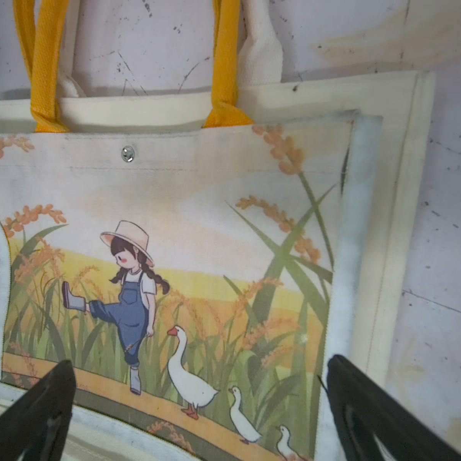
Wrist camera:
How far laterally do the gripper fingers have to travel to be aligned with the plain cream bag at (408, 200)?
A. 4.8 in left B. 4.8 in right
B
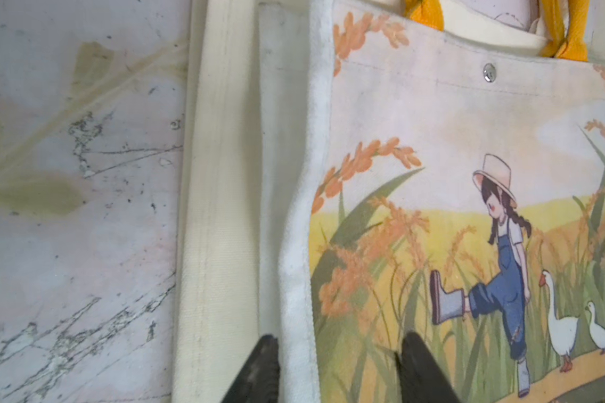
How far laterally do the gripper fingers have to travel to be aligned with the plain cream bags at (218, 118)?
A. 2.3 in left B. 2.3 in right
A
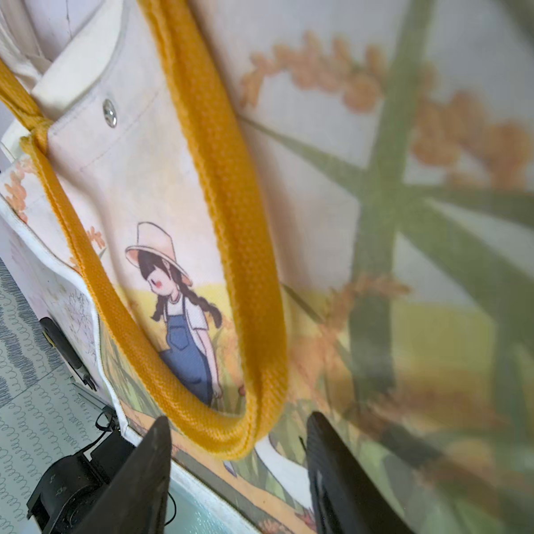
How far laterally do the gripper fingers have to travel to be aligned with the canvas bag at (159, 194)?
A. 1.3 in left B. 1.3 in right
A
